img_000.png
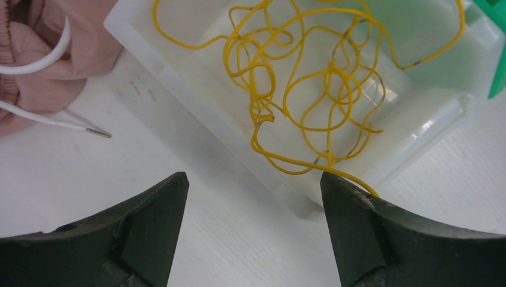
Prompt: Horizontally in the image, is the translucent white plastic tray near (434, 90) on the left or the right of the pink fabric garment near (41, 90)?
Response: Right

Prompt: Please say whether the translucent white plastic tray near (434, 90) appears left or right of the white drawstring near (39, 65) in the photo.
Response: Right

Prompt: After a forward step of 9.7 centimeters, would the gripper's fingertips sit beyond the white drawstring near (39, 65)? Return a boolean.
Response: True

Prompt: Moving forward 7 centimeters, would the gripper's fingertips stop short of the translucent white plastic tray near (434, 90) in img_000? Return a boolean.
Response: False

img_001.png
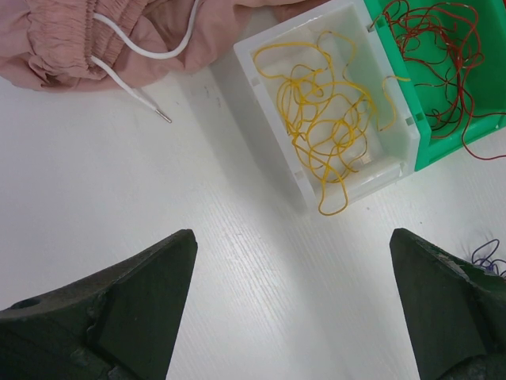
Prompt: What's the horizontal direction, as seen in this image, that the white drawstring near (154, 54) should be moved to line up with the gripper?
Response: Right

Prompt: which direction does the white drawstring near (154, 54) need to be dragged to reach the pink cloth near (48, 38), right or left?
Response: Left

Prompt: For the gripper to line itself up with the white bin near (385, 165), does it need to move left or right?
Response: Right

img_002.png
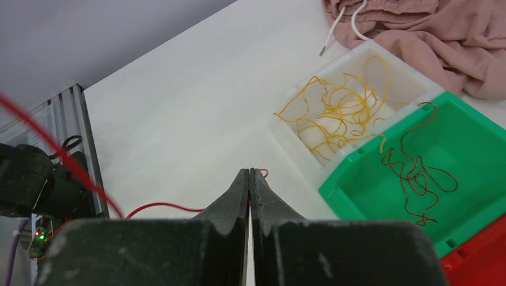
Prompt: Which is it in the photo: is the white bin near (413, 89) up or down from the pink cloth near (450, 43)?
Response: Down

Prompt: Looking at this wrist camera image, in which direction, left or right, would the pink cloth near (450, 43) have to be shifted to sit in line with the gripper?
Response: Left

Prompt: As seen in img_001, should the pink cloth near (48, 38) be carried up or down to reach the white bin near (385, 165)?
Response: Down

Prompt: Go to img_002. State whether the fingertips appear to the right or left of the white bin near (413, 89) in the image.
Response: Left

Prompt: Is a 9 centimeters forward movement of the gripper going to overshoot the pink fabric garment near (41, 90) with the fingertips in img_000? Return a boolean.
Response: True

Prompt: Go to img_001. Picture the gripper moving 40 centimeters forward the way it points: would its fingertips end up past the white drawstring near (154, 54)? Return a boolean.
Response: True

